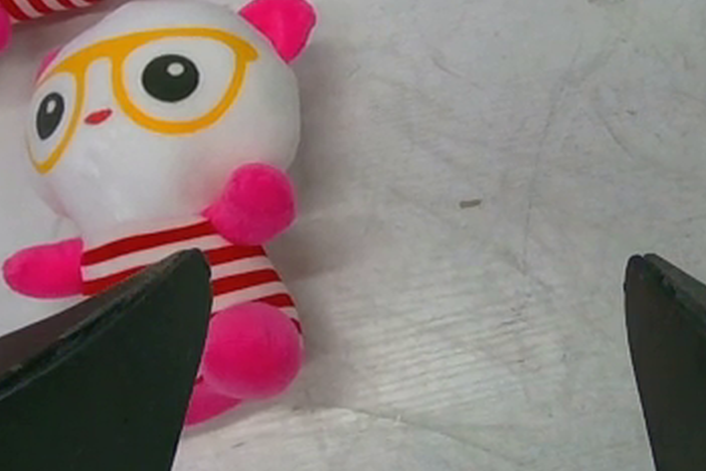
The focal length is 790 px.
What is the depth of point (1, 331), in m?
0.374
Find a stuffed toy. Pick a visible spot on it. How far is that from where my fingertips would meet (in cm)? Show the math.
Where the fingertips would meet: at (419, 269), depth ≈ 14.9 cm
Stuffed toy: at (161, 137), depth ≈ 30.7 cm
Forward = object depth − fingertip depth = 30.7 − 14.9 = 15.8 cm
Right of the fingertips ≈ -10.6 cm
Down from the fingertips ≈ -3.3 cm
Straight-line distance = √(forward² + right² + down²) = √(15.8² + (-10.6)² + (-3.3)²) = 19.3 cm
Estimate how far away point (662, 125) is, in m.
0.385
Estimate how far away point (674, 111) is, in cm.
38.6
